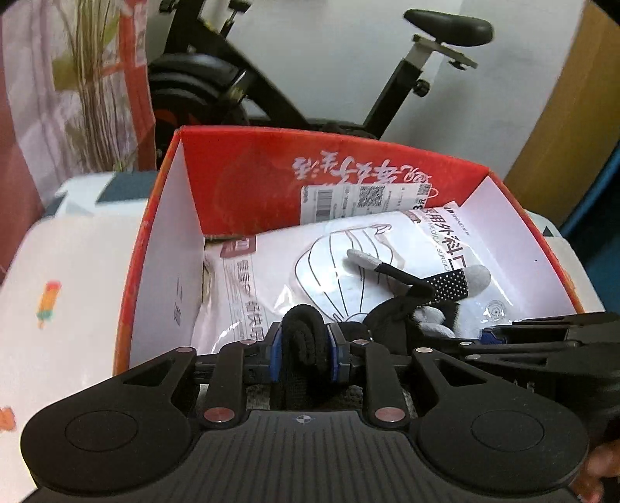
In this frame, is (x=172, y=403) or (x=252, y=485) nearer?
(x=252, y=485)

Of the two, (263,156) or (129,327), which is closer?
(129,327)

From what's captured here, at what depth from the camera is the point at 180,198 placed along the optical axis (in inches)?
7.24

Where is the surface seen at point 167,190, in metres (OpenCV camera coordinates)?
(-0.080, -0.041, 0.153)

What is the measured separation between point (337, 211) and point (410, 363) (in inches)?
7.54

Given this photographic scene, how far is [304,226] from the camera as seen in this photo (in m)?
0.243

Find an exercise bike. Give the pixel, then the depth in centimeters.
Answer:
(396, 90), 64.4 centimeters

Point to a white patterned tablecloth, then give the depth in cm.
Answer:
[57, 294], 20.6 cm

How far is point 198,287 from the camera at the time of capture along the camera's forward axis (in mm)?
201

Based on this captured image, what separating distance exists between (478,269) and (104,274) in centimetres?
32.8

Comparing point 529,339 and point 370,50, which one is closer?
point 529,339

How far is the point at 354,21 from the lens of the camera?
684 mm

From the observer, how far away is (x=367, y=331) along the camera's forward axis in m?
0.144

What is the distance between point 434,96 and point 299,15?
22.04 inches

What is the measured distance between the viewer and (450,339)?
6.09 inches

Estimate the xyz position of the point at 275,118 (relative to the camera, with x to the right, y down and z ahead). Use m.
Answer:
(-0.077, -0.378, 0.702)

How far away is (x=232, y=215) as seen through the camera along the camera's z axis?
249 mm

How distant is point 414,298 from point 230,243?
151mm

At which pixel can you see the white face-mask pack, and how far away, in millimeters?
(348, 271), 202 millimeters

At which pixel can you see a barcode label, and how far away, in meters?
(364, 197), 0.254 meters

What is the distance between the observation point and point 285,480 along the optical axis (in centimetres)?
4.1
